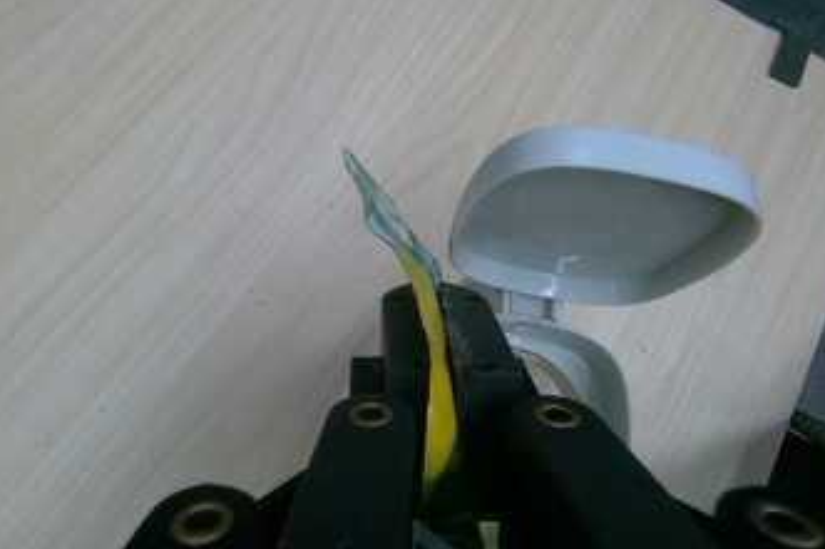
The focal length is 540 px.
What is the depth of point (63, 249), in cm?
28.2
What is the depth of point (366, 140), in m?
0.320
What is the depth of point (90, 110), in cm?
30.8
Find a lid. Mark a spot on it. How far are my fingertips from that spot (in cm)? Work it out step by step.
Where the fingertips would meet: pixel (429, 329), depth ≈ 11.4 cm
Lid: pixel (607, 212), depth ≈ 14.8 cm
Ahead = object depth − fingertip depth = 14.8 − 11.4 = 3.4 cm
Right of the fingertips ≈ 5.2 cm
Down from the fingertips ≈ -3.0 cm
Distance = √(ahead² + right² + down²) = √(3.4² + 5.2² + (-3.0)²) = 6.9 cm
